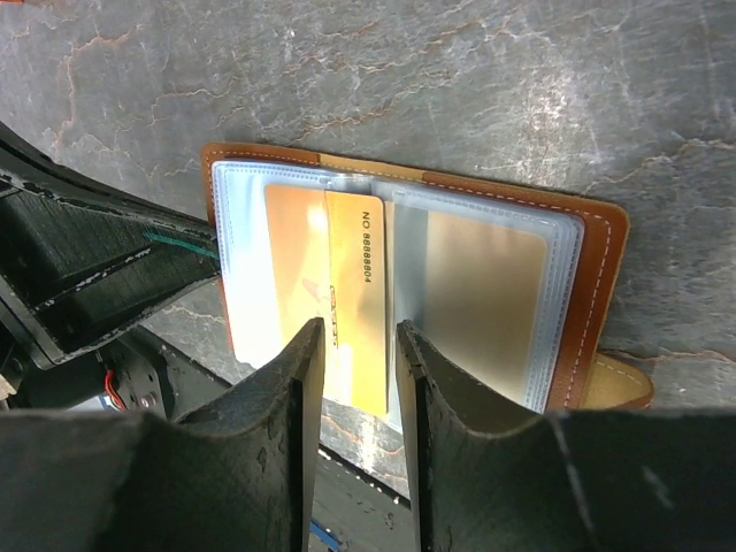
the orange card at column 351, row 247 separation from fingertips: 28 millimeters.
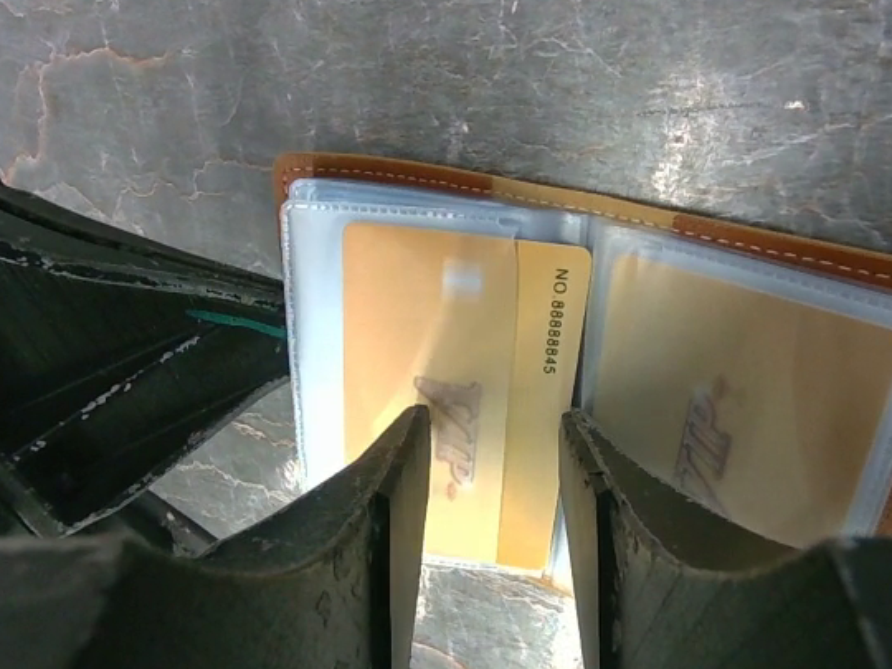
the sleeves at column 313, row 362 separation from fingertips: 47 millimeters.
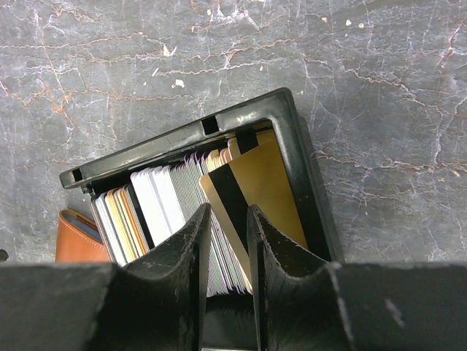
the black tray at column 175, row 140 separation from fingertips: 46 millimeters.
